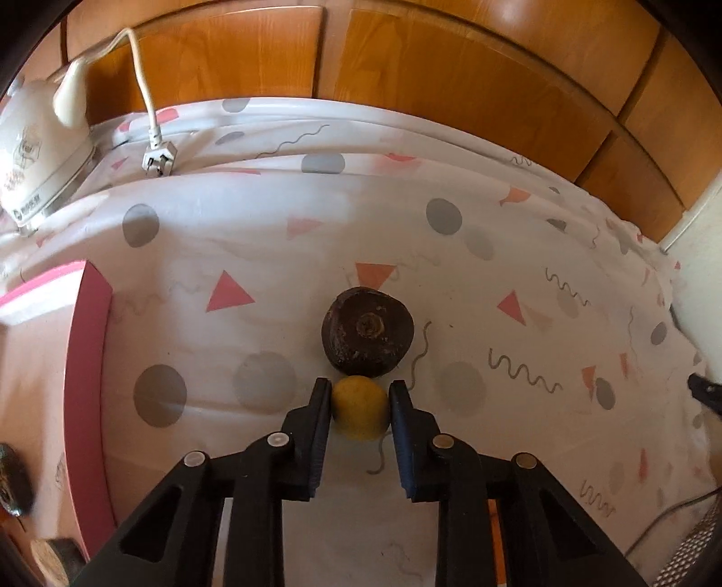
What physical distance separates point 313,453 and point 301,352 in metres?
0.064

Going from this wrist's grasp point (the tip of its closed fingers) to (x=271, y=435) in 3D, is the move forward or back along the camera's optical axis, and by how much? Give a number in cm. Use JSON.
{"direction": "back", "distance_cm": 5.6}

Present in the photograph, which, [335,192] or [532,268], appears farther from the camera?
[532,268]

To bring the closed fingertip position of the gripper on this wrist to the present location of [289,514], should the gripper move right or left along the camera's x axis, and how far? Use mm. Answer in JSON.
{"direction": "left", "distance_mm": 29}

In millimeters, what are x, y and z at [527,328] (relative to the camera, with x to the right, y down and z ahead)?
(120, 9, 170)

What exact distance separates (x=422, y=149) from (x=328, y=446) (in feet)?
0.847

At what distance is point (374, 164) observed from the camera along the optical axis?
17.6 cm

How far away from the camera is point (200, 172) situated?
0.148 metres

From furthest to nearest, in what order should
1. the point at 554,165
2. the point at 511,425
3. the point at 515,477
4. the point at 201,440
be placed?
the point at 554,165 > the point at 511,425 > the point at 201,440 > the point at 515,477

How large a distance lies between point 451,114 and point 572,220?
0.176 meters

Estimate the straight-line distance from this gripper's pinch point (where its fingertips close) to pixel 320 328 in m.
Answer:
0.035

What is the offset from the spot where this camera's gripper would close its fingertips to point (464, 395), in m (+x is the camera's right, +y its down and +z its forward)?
(0.057, 0.009, 0.007)

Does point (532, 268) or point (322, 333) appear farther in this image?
point (532, 268)

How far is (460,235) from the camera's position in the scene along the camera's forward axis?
194 mm

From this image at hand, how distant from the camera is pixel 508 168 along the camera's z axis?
244 millimetres

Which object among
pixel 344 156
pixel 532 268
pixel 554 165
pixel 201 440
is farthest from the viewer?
pixel 554 165

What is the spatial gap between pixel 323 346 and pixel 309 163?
0.127 m

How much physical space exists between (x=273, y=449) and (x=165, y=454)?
72 mm

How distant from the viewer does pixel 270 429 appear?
111 mm

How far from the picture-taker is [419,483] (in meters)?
0.061

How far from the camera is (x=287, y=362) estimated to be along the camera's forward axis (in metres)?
0.127

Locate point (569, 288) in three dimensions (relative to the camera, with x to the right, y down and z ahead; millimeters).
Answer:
(197, -24, 203)

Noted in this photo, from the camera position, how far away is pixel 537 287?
7.57 inches

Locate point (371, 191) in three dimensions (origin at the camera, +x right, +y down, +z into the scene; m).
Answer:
(0.009, -0.087, 0.183)

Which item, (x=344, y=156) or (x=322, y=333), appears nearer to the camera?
(x=322, y=333)

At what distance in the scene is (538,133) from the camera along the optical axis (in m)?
0.238

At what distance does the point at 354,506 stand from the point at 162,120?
1.259 feet
